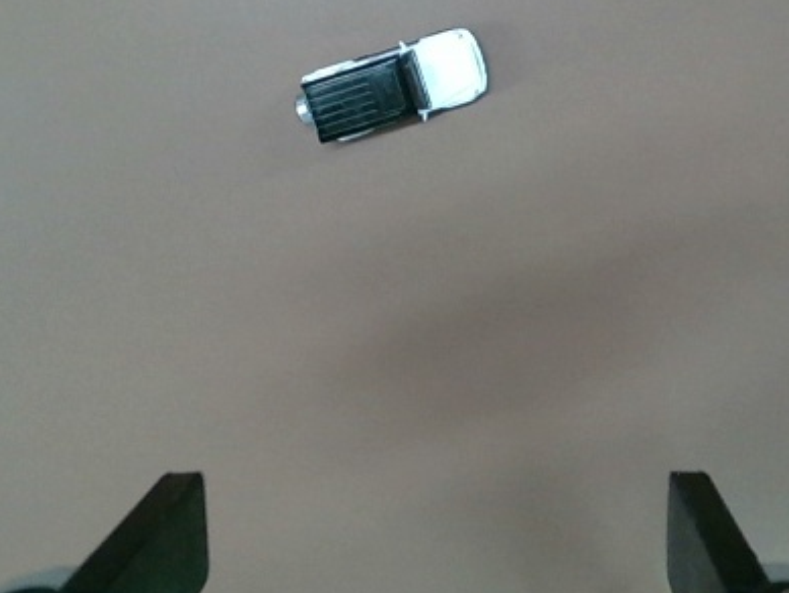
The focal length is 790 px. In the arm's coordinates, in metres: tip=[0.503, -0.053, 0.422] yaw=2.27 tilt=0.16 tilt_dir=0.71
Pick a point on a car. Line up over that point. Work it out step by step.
Car: pixel (426, 76)
Going straight down, the gripper lands at: (472, 135)
Error right in the image ≈ -0.030 m
Error up in the image ≈ 0.046 m
Image right, in the arm's axes = (cos(yaw), sin(yaw)) = (cos(2.27), sin(2.27)) = (-0.644, 0.765)
Image up, in the arm's axes = (-sin(yaw), cos(yaw)) = (-0.765, -0.644)
Move = error right × image right + error up × image up = -0.030 × (-0.644, 0.765) + 0.046 × (-0.765, -0.644) = (-0.016, -0.053) m
Target = tip + move = (0.503, -0.053) + (-0.016, -0.053) = (0.487, -0.106) m
Distance to move = √((-0.016)² + (-0.053)²) = 0.055 m
Lined up before the move (within 0.02 m)? 0.055 ≥ 0.02, so no
